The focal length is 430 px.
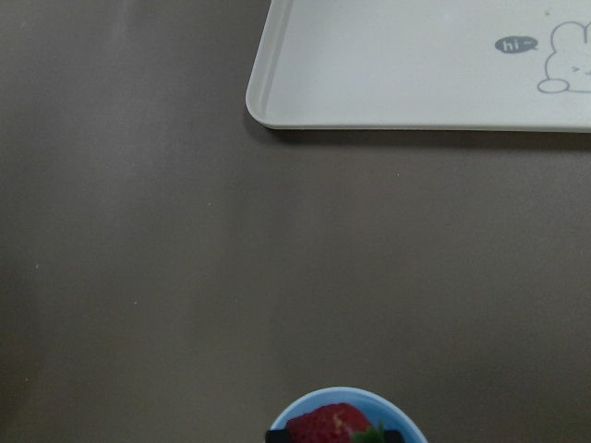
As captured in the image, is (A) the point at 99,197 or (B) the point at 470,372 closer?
(B) the point at 470,372

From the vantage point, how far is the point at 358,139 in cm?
32.2

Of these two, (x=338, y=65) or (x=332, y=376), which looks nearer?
(x=332, y=376)

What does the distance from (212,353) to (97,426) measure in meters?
0.10

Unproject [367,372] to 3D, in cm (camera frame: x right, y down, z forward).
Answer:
(4.3, 9.3, 25.9)

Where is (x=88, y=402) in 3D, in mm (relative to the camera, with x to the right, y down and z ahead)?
(-149, 131, 305)

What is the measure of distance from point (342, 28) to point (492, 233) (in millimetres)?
217

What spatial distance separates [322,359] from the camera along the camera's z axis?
0.885 ft

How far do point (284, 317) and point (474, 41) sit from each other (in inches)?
9.84

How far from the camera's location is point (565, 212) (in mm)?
261

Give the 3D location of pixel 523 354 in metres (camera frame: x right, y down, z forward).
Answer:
(0.127, 0.076, 0.239)

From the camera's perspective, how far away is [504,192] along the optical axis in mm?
276

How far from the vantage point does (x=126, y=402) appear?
0.972 ft

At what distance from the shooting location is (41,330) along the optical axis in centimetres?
34.0

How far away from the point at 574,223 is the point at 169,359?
0.28 metres

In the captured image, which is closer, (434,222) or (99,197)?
(434,222)

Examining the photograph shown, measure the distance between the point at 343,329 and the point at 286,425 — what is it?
11.2 cm

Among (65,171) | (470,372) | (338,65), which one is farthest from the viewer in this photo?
(65,171)

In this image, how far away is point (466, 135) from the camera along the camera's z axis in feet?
0.98

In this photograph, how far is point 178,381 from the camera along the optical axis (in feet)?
0.96

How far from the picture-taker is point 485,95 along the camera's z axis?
30.4 centimetres

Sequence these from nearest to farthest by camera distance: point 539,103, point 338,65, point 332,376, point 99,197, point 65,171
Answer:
point 332,376 → point 539,103 → point 338,65 → point 99,197 → point 65,171

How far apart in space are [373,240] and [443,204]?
0.171 feet
